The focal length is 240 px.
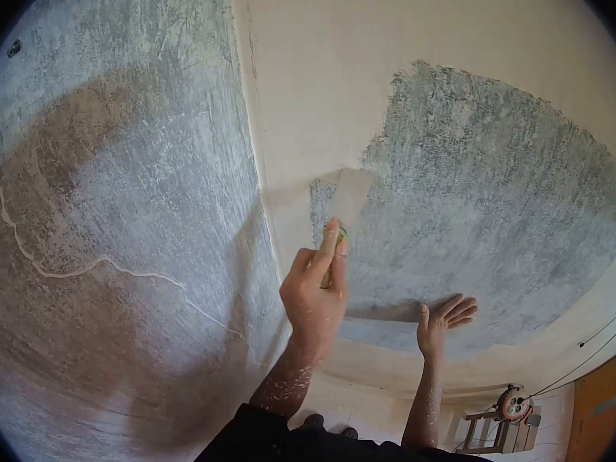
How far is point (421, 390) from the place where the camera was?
37.5 centimetres

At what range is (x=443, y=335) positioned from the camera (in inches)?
16.07

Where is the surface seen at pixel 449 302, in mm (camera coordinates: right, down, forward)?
(280, 138, 391)

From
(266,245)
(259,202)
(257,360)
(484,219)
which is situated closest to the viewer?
(484,219)

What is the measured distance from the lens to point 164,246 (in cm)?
21.1

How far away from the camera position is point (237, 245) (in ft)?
1.128

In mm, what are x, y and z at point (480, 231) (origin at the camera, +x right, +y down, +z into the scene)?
(246, -1, 274)

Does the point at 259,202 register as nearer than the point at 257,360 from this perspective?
Yes

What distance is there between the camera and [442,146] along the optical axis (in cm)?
22.6

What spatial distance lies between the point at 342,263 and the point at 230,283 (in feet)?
0.597

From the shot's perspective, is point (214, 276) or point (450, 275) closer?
point (214, 276)

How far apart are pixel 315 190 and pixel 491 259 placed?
0.993 ft

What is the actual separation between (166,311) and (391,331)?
1.803 ft

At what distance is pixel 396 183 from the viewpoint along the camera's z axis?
0.931ft

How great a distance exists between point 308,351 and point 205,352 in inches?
6.75

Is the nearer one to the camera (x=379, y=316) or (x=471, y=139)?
(x=471, y=139)

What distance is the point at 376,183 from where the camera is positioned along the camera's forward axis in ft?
0.964

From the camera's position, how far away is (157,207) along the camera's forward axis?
0.192 meters

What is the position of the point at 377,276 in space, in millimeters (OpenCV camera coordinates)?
(130, 84, 423)

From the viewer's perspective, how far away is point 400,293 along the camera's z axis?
0.435 meters

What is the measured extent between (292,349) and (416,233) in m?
0.240

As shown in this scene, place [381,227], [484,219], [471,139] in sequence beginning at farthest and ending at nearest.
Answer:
[381,227] → [484,219] → [471,139]

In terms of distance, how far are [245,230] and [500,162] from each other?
366 mm
